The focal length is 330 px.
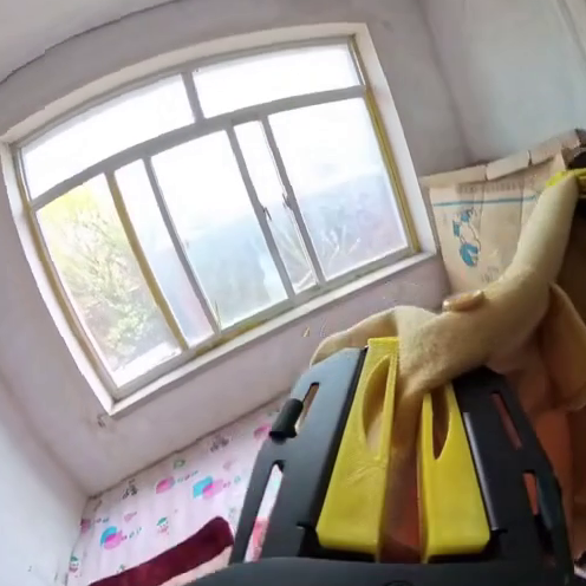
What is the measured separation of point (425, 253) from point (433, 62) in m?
1.449

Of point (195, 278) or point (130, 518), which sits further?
point (195, 278)

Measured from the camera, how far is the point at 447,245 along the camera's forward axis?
76.24 inches

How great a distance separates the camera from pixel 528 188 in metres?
1.266

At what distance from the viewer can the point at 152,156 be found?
1877 millimetres

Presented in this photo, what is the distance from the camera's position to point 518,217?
134.7 cm

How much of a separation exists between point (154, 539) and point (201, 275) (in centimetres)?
141.2

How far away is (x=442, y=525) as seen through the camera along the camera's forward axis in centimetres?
5.3

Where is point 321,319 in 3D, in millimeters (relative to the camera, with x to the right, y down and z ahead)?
(171, 158, 2010)

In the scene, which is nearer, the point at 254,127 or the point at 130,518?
the point at 130,518

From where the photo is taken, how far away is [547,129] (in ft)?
4.828

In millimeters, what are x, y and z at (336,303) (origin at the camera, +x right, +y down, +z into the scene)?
(258, 58, 2017)

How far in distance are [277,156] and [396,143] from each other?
2.613ft

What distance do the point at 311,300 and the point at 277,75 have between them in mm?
1493

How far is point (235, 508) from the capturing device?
1213 mm

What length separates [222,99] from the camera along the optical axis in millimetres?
1930

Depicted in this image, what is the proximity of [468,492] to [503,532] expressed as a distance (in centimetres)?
1.3

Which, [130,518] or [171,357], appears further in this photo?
[171,357]

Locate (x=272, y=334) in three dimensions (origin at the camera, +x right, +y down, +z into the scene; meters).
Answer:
(-0.124, 0.237, 1.947)

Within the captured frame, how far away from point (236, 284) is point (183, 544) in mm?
1424

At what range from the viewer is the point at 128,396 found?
1.884 m
